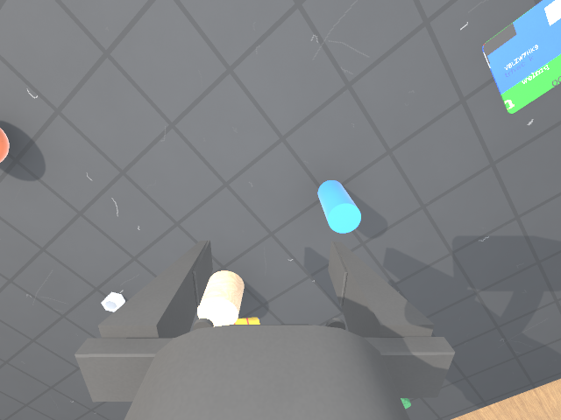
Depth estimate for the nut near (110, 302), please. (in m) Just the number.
0.251
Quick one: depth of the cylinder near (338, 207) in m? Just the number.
0.157
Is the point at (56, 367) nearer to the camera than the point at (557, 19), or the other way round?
point at (557, 19)
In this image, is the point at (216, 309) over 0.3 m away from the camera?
no
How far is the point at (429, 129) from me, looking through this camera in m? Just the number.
0.185
